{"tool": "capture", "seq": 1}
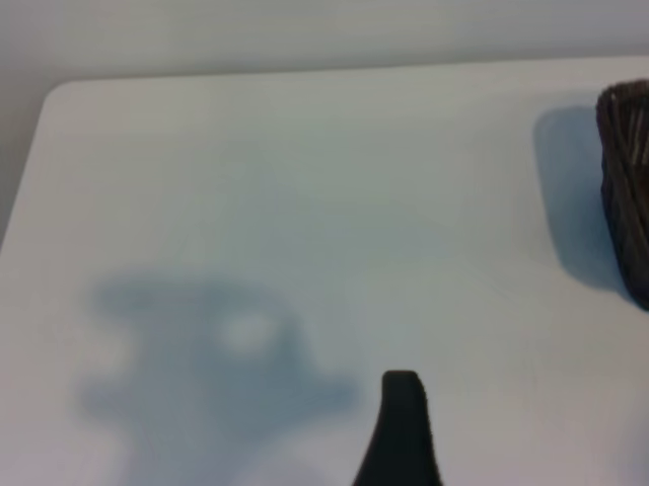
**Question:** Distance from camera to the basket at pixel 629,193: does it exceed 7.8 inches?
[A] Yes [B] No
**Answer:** A

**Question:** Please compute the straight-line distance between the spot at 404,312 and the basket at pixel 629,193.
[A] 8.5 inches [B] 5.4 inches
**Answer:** A

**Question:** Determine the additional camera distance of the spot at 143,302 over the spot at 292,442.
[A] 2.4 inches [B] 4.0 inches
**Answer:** A

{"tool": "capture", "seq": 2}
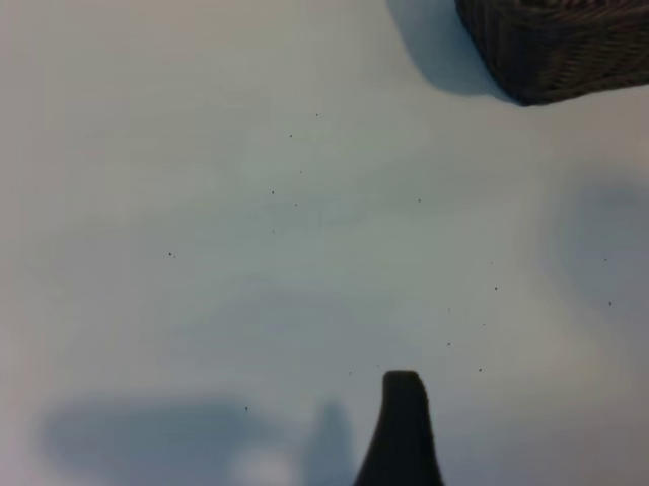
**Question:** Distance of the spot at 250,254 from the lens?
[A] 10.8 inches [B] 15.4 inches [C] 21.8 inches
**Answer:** A

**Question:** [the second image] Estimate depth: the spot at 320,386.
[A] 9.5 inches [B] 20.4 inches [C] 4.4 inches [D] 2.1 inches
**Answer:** A

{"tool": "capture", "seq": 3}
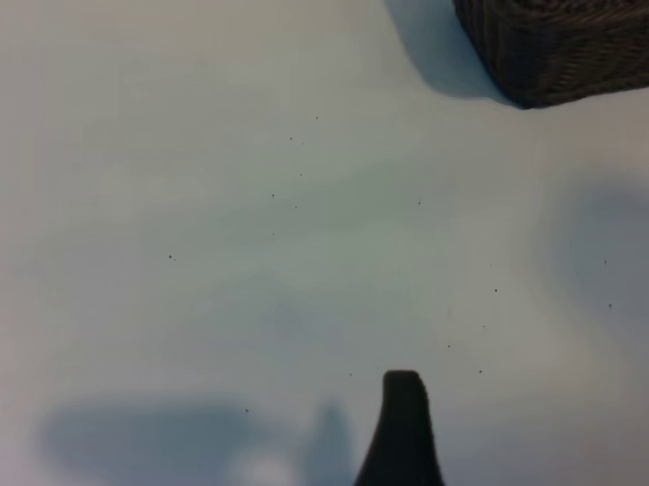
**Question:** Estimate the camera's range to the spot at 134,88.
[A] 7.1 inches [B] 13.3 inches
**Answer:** B

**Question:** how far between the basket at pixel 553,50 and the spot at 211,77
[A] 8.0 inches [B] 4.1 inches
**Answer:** A

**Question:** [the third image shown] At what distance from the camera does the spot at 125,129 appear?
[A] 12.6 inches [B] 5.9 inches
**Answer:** A

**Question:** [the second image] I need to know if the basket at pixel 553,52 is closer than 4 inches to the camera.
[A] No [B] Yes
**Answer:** A

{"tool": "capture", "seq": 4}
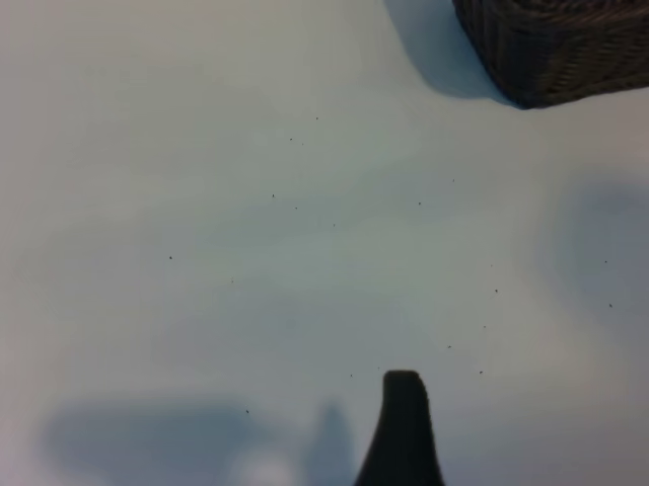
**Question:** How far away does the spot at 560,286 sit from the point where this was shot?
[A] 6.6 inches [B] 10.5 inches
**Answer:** B

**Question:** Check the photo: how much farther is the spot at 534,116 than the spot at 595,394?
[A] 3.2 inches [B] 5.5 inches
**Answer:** A

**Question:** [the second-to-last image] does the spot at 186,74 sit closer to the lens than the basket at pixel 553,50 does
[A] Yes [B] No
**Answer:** B

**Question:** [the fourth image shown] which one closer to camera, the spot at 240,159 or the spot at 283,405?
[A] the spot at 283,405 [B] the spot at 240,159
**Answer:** A

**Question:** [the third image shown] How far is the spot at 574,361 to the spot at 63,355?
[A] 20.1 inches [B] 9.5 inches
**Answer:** B

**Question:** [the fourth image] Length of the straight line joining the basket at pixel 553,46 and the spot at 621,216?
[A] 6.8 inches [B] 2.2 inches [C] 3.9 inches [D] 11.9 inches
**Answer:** C

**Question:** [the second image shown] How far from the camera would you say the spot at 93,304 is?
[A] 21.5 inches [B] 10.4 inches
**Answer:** B

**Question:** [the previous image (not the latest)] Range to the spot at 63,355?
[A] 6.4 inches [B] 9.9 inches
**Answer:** B

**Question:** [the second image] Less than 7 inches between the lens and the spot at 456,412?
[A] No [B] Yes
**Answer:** A

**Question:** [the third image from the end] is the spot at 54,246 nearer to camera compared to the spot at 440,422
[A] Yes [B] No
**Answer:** B

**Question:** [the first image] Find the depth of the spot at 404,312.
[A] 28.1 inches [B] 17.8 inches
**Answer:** B

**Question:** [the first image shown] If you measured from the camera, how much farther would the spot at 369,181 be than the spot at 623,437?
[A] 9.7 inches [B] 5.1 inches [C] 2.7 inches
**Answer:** B

